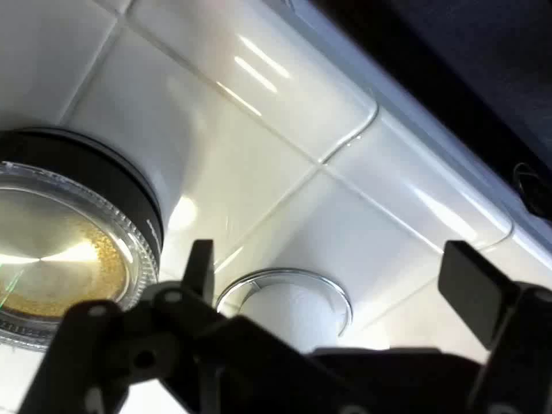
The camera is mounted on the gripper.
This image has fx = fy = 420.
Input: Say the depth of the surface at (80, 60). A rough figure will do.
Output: 25 centimeters
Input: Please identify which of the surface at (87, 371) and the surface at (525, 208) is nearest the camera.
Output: The surface at (87, 371)
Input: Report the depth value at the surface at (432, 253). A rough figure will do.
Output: 34 centimeters
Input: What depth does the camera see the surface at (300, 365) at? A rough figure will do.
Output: 8 centimeters
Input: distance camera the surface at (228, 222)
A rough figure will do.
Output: 32 centimeters
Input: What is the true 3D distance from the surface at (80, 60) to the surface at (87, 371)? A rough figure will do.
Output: 22 centimeters
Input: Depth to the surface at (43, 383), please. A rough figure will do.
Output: 8 centimeters
